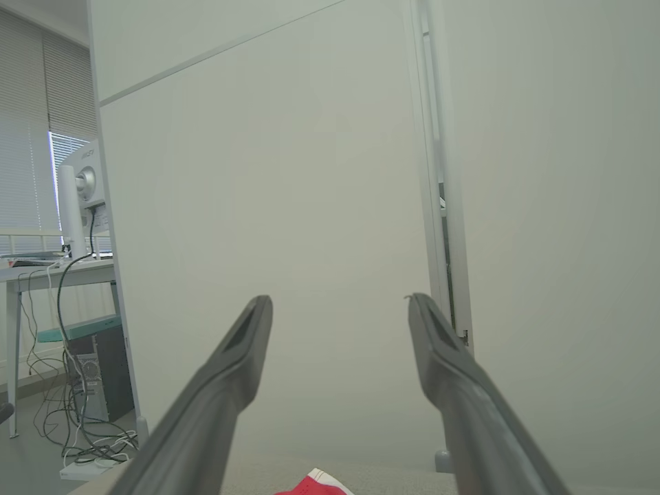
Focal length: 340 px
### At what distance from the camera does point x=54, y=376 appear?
1731 millimeters

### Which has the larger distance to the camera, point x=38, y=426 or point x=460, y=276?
Point x=38, y=426

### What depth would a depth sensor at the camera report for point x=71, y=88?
2128 millimeters

